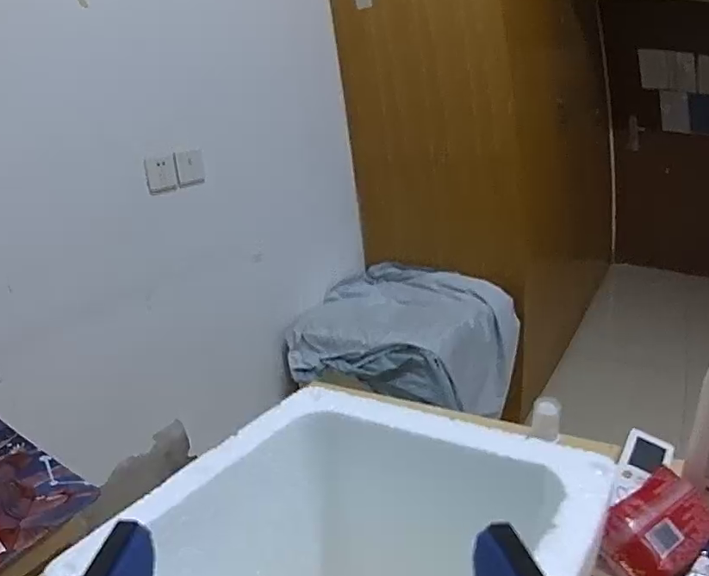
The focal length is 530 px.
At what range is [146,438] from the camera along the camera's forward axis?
1177 millimetres

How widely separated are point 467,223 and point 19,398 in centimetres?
136.3

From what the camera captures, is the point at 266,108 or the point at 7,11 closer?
the point at 7,11

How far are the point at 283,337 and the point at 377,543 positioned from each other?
133.9cm

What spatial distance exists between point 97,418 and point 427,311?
93.3 centimetres

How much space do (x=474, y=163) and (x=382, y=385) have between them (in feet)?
2.46

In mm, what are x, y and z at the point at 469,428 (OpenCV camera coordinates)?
(54, 64, 237)

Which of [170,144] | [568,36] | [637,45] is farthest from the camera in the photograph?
[637,45]

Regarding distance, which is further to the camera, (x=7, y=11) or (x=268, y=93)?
(x=268, y=93)

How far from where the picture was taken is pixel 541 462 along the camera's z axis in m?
0.20

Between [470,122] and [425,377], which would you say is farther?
[470,122]

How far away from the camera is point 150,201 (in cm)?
116.9

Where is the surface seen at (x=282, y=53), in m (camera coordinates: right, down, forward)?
(-0.203, -0.727, 1.499)

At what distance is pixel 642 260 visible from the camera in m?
3.62

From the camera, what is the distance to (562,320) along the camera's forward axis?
87.68 inches

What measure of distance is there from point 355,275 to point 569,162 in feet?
3.69

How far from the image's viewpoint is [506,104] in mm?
1481

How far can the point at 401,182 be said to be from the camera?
1762mm

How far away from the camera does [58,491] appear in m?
0.47

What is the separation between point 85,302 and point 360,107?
1.14 meters

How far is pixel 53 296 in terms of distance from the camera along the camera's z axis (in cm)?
97.4

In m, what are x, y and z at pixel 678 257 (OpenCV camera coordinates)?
(2.428, -0.344, 3.446)

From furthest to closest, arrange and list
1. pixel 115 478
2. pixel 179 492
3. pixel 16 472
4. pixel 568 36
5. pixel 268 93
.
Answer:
pixel 568 36 → pixel 268 93 → pixel 115 478 → pixel 16 472 → pixel 179 492
